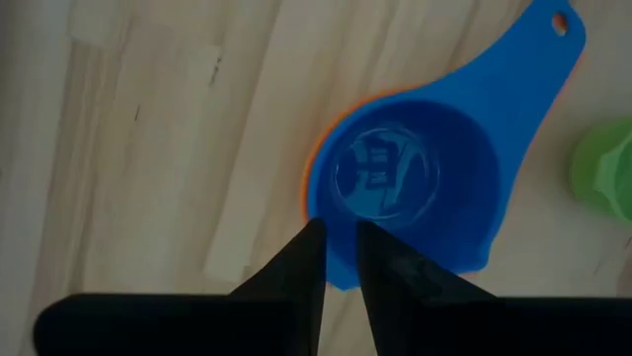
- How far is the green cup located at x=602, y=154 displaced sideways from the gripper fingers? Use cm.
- 12.9cm to the right or so.
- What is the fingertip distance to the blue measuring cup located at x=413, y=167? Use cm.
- I'd put it at 7.5cm.
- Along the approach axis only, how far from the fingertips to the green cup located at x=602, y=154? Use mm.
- Roughly 54mm.
